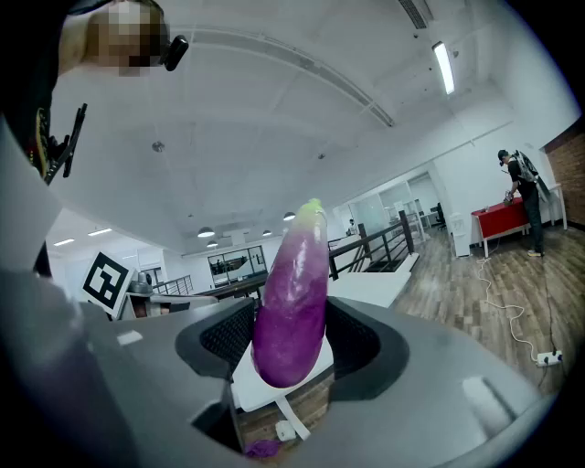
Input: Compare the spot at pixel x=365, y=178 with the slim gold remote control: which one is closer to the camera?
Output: Slim gold remote control not visible
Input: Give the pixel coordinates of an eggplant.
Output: x=292, y=301
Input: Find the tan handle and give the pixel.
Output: No tan handle visible
